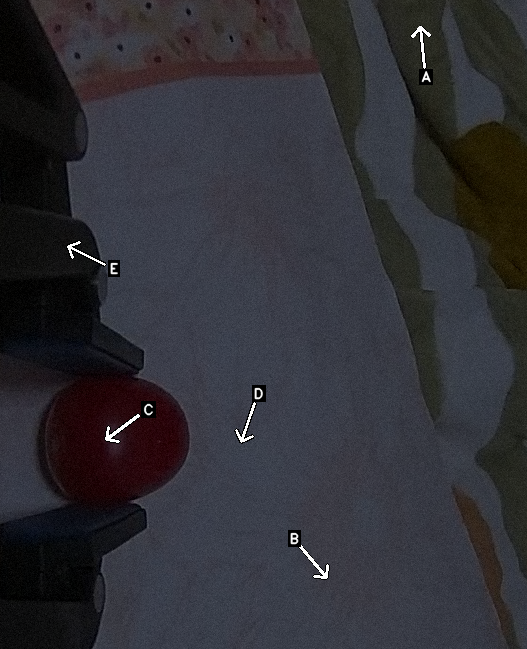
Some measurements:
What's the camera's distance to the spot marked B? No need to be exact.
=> I'd estimate 8 in.
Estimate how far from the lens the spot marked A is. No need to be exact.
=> About 21 in from the camera.
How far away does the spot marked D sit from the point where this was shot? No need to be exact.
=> I'd say 7 in.
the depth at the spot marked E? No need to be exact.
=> Looks like 4 in.
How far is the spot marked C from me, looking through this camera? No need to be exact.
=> It's roughly 6 in from the lens.
